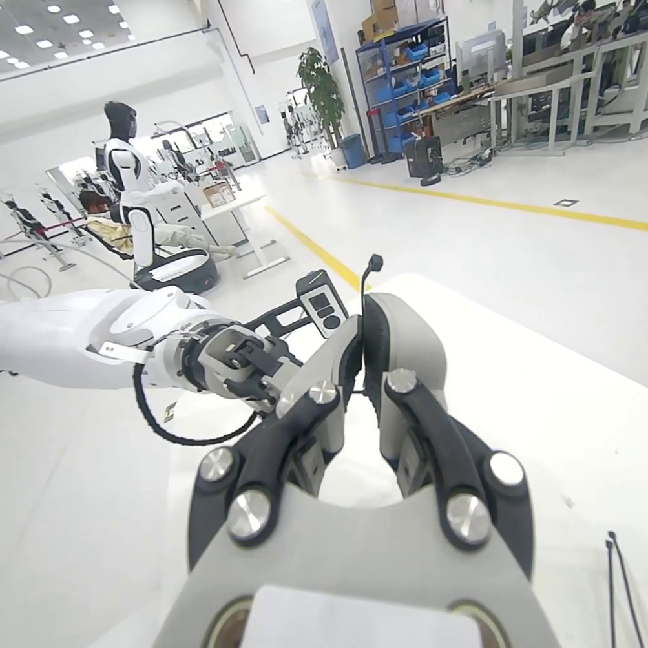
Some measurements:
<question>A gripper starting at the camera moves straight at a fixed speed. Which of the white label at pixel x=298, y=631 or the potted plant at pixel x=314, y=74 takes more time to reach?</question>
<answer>The potted plant.</answer>
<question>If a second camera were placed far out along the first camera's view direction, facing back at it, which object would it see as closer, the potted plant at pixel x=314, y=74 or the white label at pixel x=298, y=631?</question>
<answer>The potted plant.</answer>
